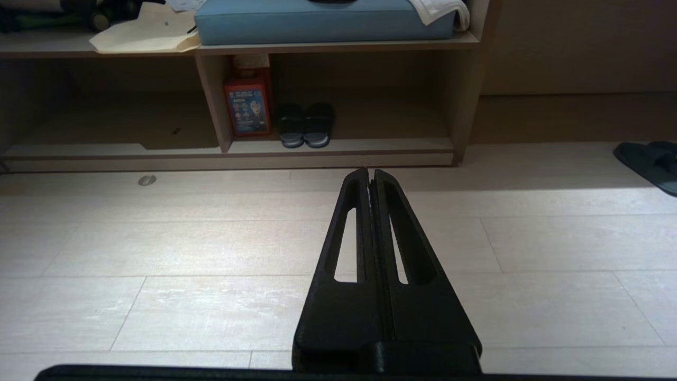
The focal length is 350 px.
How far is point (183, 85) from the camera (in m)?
1.534
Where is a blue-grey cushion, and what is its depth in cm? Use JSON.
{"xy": [236, 21], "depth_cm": 92.9}
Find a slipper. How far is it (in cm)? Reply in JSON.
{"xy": [320, 111], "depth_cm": 132.7}
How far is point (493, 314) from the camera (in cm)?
80.5
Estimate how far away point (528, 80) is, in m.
1.560
